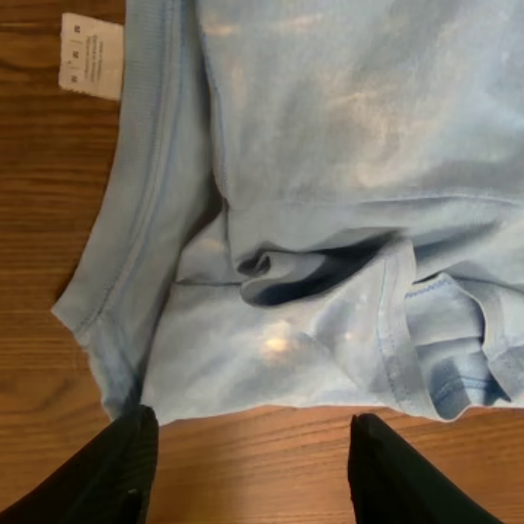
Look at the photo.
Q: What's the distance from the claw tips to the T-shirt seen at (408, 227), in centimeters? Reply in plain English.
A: The fingertips are 14.8 cm from the T-shirt seen at (408, 227).
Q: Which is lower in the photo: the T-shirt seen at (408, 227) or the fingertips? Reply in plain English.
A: In the photo, the fingertips appear lower than the T-shirt seen at (408, 227).
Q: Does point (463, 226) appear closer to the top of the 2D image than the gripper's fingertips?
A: Yes.
